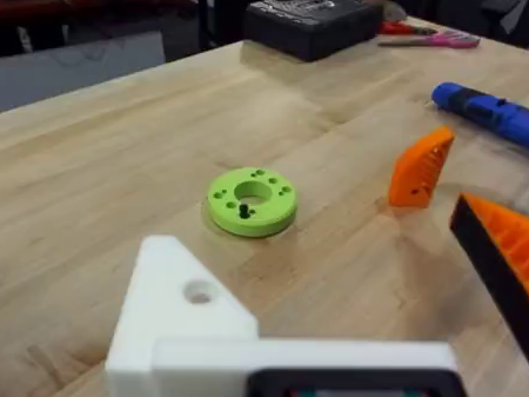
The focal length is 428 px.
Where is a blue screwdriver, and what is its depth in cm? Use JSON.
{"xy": [514, 121], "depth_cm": 54.3}
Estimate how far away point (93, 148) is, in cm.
51.1
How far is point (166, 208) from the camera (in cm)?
43.3
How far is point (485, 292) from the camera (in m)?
0.36
